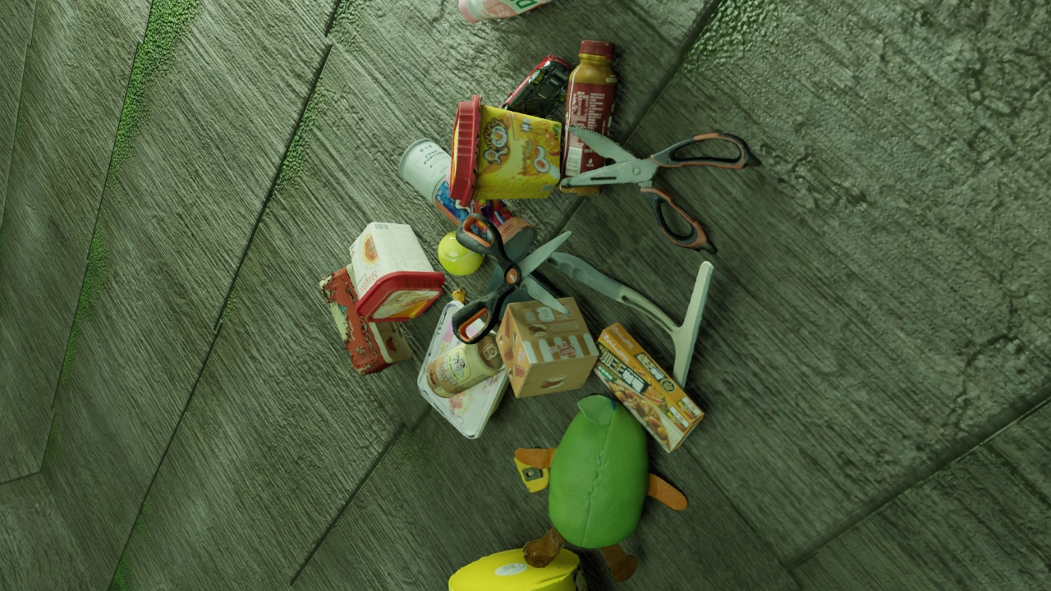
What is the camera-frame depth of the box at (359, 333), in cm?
118.8
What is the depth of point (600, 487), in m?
0.91
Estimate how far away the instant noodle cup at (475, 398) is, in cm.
108.7
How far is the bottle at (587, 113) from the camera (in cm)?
89.0
